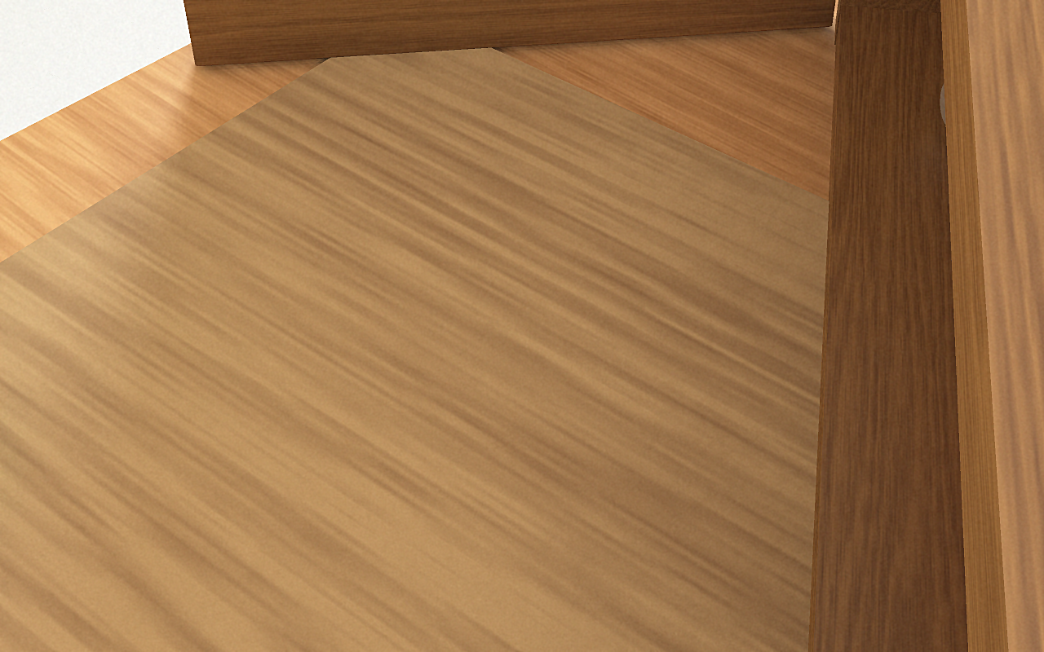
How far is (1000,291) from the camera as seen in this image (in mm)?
175

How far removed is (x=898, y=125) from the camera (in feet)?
1.73

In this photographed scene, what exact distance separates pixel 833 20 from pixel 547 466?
25.8cm

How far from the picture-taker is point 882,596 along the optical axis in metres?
0.38

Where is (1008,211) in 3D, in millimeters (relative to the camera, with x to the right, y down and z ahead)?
(58, -14, 185)

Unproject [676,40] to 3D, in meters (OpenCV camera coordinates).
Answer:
(0.059, -0.110, 0.598)

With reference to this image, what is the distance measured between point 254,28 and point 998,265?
0.44 m

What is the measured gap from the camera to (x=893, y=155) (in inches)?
20.26

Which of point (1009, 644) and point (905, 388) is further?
point (905, 388)

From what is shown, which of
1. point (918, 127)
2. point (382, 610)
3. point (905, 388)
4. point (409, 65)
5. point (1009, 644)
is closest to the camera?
point (1009, 644)

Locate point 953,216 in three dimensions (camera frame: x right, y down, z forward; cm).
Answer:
(5.8, -1.5, 20.8)

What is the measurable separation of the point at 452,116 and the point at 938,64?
0.17m

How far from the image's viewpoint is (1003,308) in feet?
0.57

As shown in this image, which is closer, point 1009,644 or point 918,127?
point 1009,644

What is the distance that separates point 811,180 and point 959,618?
0.644 feet

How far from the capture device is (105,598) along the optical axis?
1.330ft

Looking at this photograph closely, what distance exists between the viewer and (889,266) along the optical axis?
0.47 m

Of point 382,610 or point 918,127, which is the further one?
point 918,127

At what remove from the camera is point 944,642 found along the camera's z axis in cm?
37.4

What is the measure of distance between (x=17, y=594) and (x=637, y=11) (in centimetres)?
31.3

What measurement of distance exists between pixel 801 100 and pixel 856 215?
0.09 metres

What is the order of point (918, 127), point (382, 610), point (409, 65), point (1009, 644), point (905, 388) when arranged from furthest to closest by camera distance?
point (409, 65) → point (918, 127) → point (905, 388) → point (382, 610) → point (1009, 644)

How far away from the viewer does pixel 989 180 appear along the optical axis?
18.9cm
